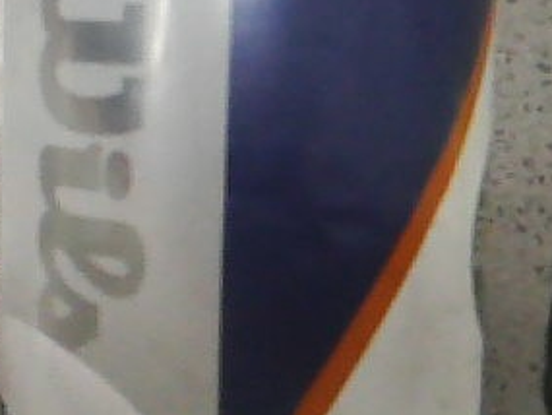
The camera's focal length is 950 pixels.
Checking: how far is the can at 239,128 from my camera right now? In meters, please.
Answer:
approx. 0.105 metres
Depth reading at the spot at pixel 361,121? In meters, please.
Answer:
approx. 0.109 metres
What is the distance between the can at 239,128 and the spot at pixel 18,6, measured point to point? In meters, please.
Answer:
approx. 0.031 metres
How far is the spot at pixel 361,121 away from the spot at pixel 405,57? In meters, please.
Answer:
approx. 0.009 metres
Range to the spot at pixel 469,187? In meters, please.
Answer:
approx. 0.122 metres
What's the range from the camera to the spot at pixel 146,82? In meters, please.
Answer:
approx. 0.104 metres
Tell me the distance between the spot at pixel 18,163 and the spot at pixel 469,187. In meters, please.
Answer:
approx. 0.056 metres
